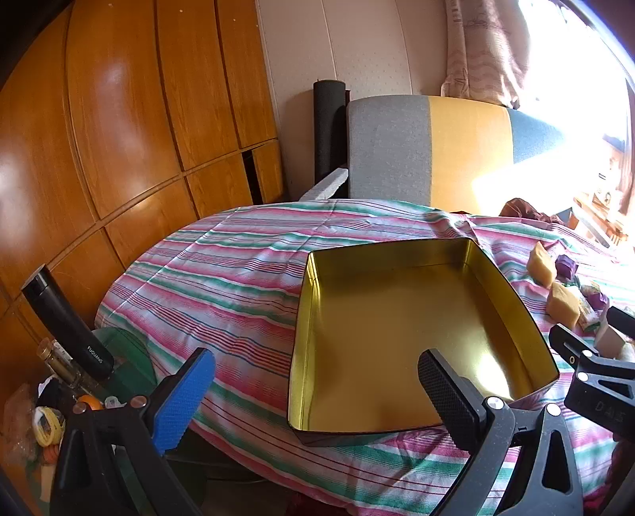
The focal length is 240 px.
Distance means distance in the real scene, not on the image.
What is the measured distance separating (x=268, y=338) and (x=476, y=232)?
47.2 cm

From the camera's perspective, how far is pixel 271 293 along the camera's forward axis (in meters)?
0.395

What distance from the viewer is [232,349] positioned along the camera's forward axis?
309 millimetres

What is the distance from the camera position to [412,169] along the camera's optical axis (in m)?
0.915

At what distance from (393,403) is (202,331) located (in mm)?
290

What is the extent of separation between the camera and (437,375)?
87 mm

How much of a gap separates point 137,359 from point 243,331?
0.683ft

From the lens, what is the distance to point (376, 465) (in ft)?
0.560

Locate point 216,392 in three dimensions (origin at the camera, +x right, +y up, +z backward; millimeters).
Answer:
(-121, -139, -256)

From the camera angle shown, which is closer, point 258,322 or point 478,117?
point 258,322

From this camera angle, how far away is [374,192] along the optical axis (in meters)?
1.038

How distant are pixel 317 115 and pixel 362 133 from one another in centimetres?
28.4

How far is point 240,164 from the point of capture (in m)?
1.074

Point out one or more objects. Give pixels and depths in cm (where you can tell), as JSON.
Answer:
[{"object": "open gold-lined tin", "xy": [420, 330], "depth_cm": 29.1}, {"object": "black flask", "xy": [67, 321]}, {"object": "striped cloth", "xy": [222, 270], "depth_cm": 47.9}]

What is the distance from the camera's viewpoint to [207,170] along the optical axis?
89.3 cm

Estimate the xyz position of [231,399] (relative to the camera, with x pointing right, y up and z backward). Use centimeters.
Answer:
(-9.8, -14.1, -24.8)

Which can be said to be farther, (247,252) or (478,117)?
(478,117)

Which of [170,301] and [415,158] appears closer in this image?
[170,301]
